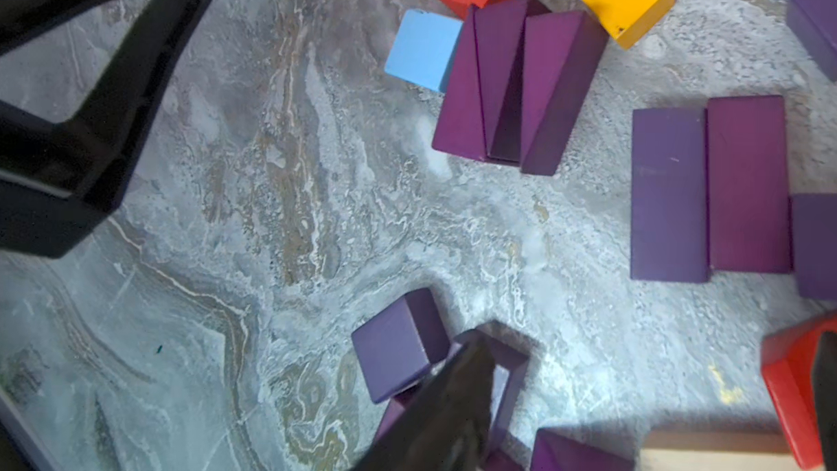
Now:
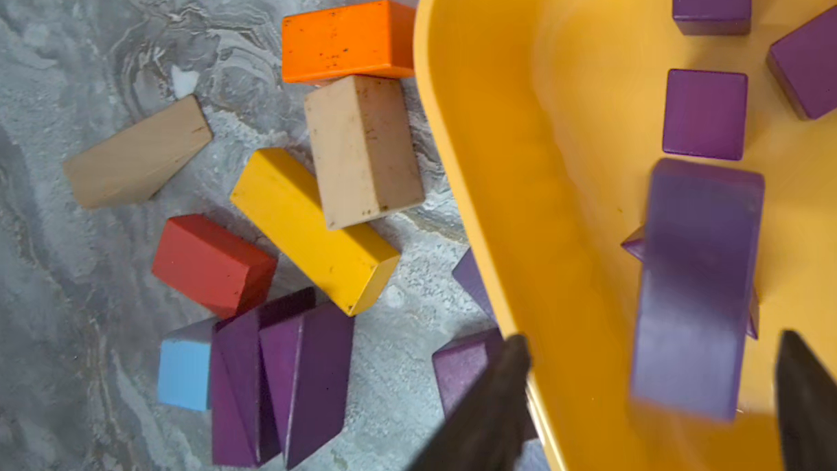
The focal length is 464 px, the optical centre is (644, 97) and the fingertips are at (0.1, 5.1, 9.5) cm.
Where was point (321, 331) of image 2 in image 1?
[584, 44]
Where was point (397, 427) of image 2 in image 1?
[621, 187]
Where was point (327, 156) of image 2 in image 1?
out of view
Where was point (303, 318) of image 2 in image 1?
[578, 16]
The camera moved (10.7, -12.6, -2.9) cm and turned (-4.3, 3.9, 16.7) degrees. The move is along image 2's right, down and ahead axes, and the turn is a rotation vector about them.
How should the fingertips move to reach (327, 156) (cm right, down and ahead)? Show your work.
Match in image 1: out of view, so can't triangulate
Depth ≈ 20.7 cm
Right of the camera = (x - centre x) * depth / focal length = (327 - 644) * 20.7 / 464 = -14.1 cm
Down from the camera = (y - centre y) * depth / focal length = (156 - 97) * 20.7 / 464 = 2.6 cm
Offset = (right, down, depth) - fingertips = (-14.1, 2.6, 20.7) - (0.1, 5.1, 9.5) = (-14.2, -2.5, 11.2) cm
Between the fingers? no
